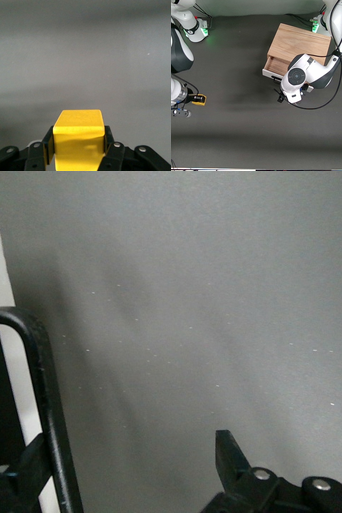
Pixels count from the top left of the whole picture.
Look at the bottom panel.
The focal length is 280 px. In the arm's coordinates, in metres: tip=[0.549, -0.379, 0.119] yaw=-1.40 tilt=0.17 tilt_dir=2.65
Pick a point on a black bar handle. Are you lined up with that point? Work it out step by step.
Black bar handle: at (45, 385)
Where the gripper would land: (157, 377)
Offset right in the picture ≈ -0.036 m
Offset up in the picture ≈ 0.051 m, ignoring height (the point only appears below the landing spot because of the viewpoint)
Picture right, in the arm's axes = (cos(yaw), sin(yaw)) = (cos(-1.40), sin(-1.40)) = (0.170, -0.985)
Picture up, in the arm's axes = (-sin(yaw), cos(yaw)) = (0.985, 0.170)
Move = offset right · picture right + offset up · picture up = -0.036 · (0.170, -0.985) + 0.051 · (0.985, 0.170) = (0.044, 0.044) m
Target = tip + move = (0.549, -0.379) + (0.044, 0.044) = (0.593, -0.335) m
Length of the move = √(0.044² + 0.044²) = 0.062 m
Lined up (within 0.02 m)? 0.062 ≥ 0.02, so no
